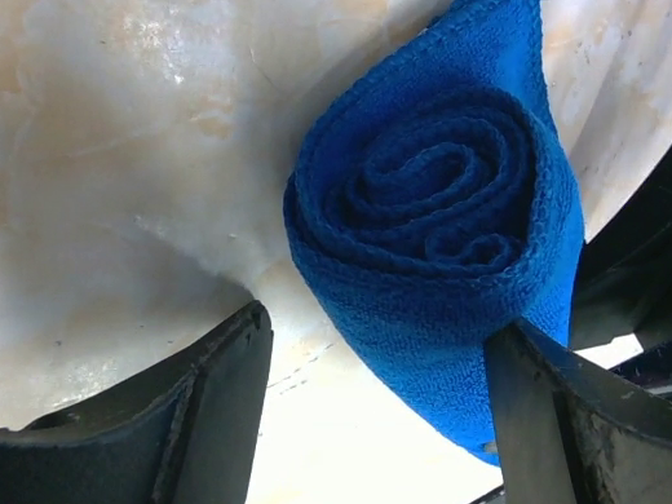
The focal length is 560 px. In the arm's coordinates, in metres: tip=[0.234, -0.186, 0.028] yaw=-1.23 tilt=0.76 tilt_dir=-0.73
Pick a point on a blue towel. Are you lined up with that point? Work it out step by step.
Blue towel: pixel (434, 224)
Spot straight below the gripper: (373, 315)
Offset right in the picture ≈ 0.008 m
Offset up in the picture ≈ 0.029 m
Picture right, in the arm's axes = (cos(yaw), sin(yaw)) = (cos(-1.23), sin(-1.23)) = (0.334, -0.942)
Picture up, in the arm's axes = (-sin(yaw), cos(yaw)) = (0.942, 0.334)
Move = offset right · picture right + offset up · picture up = 0.008 · (0.334, -0.942) + 0.029 · (0.942, 0.334) = (0.030, 0.002) m
Target = tip + move = (0.234, -0.186) + (0.030, 0.002) = (0.264, -0.184) m
Length of the move = √(0.030² + 0.002²) = 0.030 m
Lined up (within 0.02 m)? 0.030 ≥ 0.02, so no
